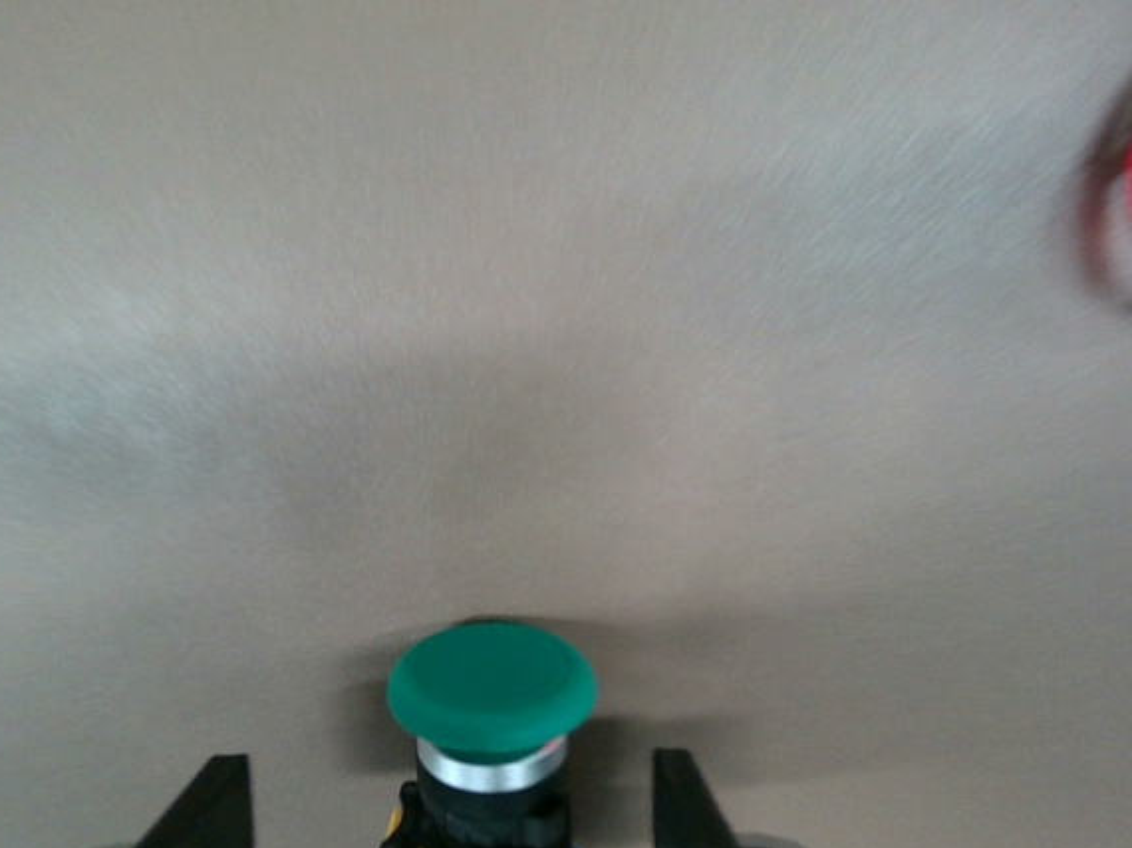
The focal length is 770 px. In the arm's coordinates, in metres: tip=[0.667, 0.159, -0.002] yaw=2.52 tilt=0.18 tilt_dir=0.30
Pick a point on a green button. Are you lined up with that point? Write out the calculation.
Green button: pixel (485, 690)
Where the gripper would land: (454, 776)
Gap right in the picture ≈ 0.009 m
Gap up in the picture ≈ 0.029 m
Picture right, in the arm's axes = (cos(yaw), sin(yaw)) = (cos(2.52), sin(2.52)) = (-0.813, 0.582)
Picture up, in the arm's axes = (-sin(yaw), cos(yaw)) = (-0.582, -0.813)
Move = gap right × picture right + gap up × picture up = 0.009 × (-0.813, 0.582) + 0.029 × (-0.582, -0.813) = (-0.024, -0.018) m
Goal = tip + move = (0.667, 0.159) + (-0.024, -0.018) = (0.643, 0.141) m
Distance to move = √((-0.024)² + (-0.018)²) = 0.030 m
Lined up (within 0.02 m)? 0.030 ≥ 0.02, so no
